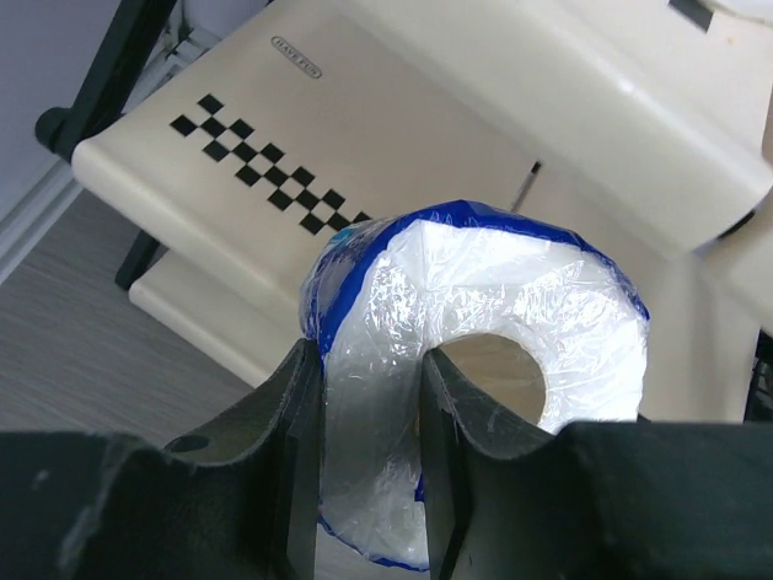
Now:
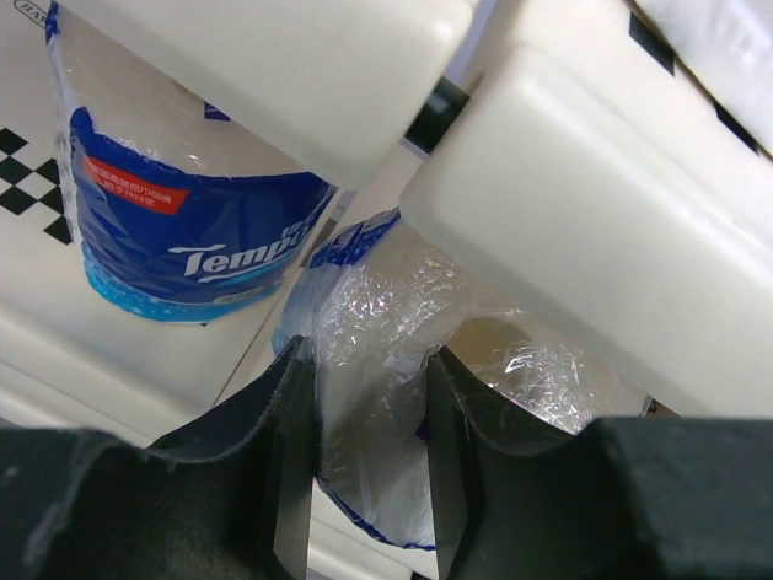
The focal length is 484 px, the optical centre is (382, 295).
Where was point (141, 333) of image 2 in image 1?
hidden
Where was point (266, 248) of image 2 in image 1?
hidden
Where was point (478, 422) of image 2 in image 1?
on the gripper
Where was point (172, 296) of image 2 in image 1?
hidden
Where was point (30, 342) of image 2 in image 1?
hidden
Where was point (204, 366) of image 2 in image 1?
hidden
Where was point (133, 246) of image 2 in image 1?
hidden
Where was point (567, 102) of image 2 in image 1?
out of view
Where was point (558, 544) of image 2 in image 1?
on the gripper
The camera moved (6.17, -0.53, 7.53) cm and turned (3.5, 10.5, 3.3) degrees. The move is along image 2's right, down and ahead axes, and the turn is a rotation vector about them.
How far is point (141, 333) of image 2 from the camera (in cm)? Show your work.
Match in image 1: hidden, so can't triangulate
Depth by eye ≈ 21.9 cm
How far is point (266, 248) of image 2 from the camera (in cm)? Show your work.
Match in image 1: hidden, so can't triangulate
Depth by eye ≈ 18.9 cm
